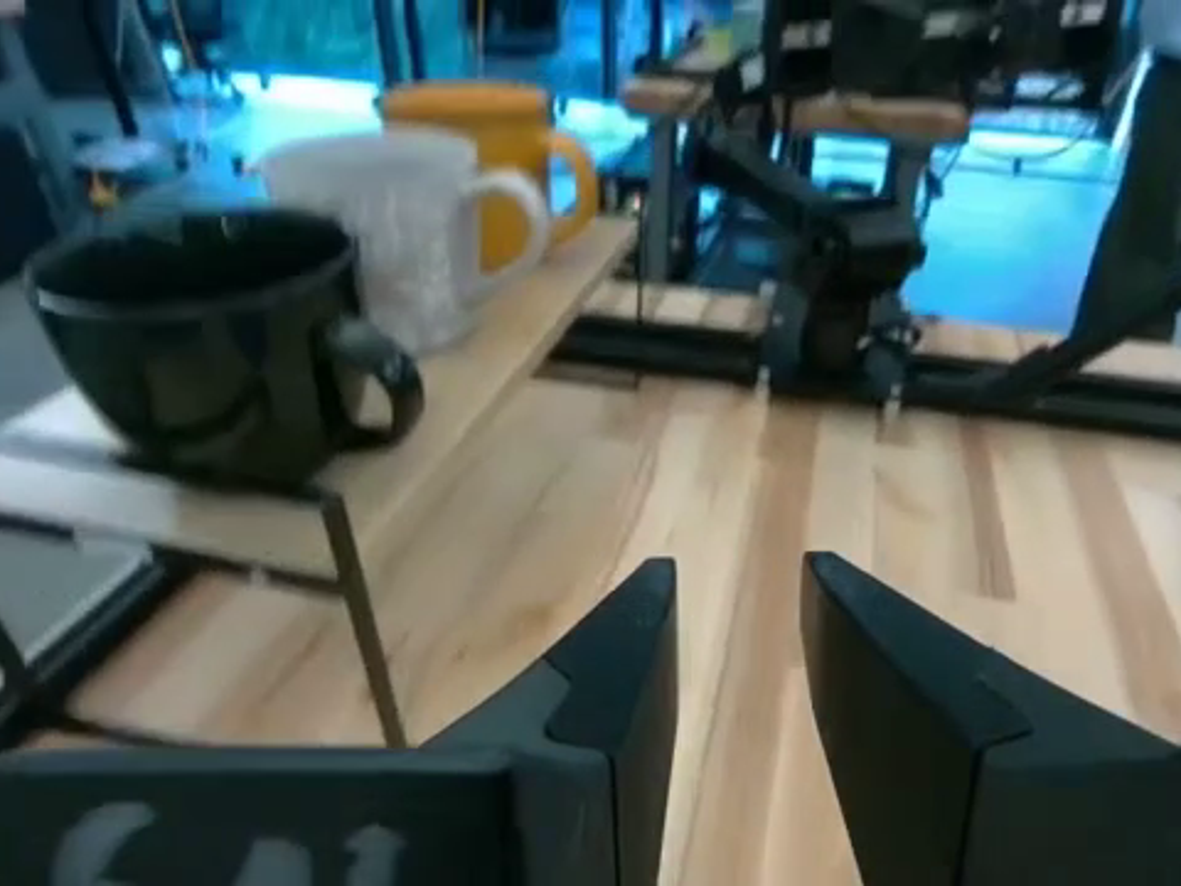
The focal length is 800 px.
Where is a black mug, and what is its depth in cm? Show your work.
Pixel: (215, 340)
Endpoints: (85, 397), (359, 293)
Size in the image = √((359 − 85)² + (397 − 293)²) = 293 px
Actual size ≈ 9.8 cm
Distance = focal length × actual size / size in the image = 800 × 9.8 / 293 = 26.8 cm
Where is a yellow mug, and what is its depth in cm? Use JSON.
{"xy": [493, 111], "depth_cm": 47.1}
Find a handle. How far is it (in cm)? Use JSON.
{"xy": [355, 343], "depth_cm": 28.3}
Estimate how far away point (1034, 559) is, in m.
0.517
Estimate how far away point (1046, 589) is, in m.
0.495
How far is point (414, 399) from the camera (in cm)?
29.6
